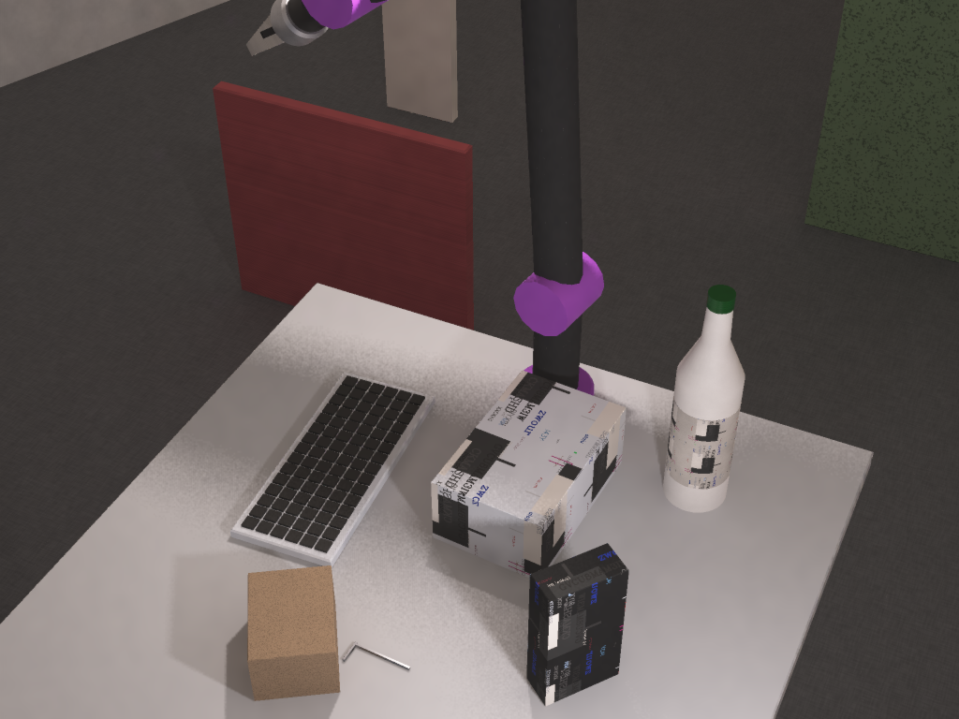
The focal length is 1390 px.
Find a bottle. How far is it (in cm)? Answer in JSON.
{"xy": [705, 412], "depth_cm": 154.9}
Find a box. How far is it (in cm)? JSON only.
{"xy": [292, 633], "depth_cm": 143.4}
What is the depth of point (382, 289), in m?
3.207
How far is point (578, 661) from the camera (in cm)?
142.4
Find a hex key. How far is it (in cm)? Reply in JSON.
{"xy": [375, 653], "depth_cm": 149.5}
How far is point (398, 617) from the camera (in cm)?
153.7
